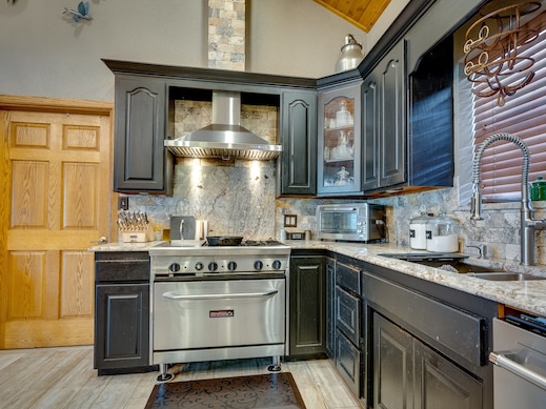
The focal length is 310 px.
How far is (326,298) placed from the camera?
2387 mm

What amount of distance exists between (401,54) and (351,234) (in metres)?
1.39

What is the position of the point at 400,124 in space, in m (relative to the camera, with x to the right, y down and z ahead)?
(0.86, -0.54, 2.03)

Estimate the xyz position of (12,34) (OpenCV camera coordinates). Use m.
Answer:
(-2.26, -1.48, 2.84)

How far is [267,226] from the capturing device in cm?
302

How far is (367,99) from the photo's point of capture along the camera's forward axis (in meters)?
2.50

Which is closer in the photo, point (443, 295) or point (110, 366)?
point (443, 295)

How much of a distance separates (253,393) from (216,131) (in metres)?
1.94

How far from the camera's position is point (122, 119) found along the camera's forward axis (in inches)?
102

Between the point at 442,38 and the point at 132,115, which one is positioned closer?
the point at 442,38

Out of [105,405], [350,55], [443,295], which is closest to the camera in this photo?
[443,295]

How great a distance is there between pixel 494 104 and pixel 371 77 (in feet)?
3.11

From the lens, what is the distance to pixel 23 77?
2.83 meters

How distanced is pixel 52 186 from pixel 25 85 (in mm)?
898

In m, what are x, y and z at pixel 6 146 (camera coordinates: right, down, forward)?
(-2.35, -0.51, 2.87)

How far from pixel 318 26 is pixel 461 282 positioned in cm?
307

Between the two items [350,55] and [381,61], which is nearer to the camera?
[381,61]

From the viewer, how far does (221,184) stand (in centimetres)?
299

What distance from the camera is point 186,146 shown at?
2514mm

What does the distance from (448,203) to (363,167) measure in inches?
29.4

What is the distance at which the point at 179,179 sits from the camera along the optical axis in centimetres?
295

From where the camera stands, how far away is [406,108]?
196 cm

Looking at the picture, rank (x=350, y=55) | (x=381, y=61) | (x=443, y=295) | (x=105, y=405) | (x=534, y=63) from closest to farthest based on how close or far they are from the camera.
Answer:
(x=443, y=295)
(x=534, y=63)
(x=105, y=405)
(x=381, y=61)
(x=350, y=55)
